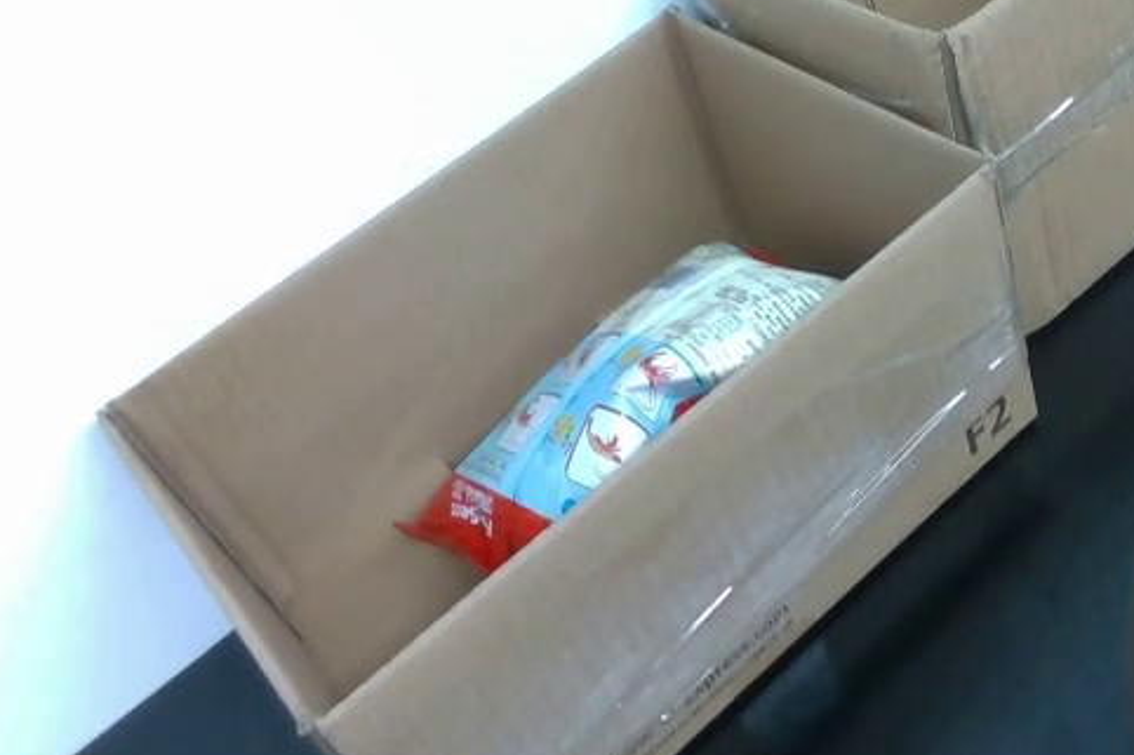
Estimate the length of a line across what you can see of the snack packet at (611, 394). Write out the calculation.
Actual size ≈ 19.4 cm
Edges: (435, 541), (767, 264)
Size in the image = √((767 - 435)² + (541 - 264)²) = 432 px
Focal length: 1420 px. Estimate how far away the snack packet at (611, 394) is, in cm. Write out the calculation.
Depth = focal length · actual size / size in the image = 1420 · 19.4 / 432 = 63.8 cm
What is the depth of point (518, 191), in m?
0.664
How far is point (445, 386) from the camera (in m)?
0.674
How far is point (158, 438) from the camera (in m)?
0.589
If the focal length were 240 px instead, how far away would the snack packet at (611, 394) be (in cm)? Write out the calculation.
Depth = focal length · actual size / size in the image = 240 · 19.4 / 432 = 10.8 cm
